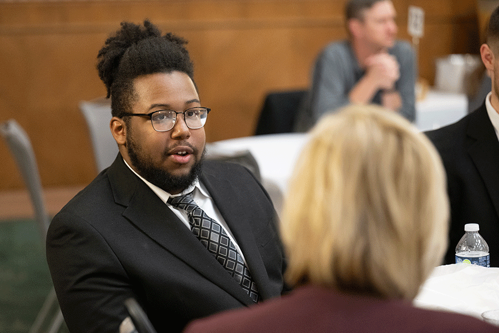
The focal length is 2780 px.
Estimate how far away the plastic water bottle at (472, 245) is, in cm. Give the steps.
Endpoints: (473, 223), (473, 264)
Actual size ~ 8.4 cm
Size in pixels = 264 - 223 = 41 px
Distance from the camera = focal length * actual size / size in pixels = 2780 * 8.4 / 41 = 569.6 cm
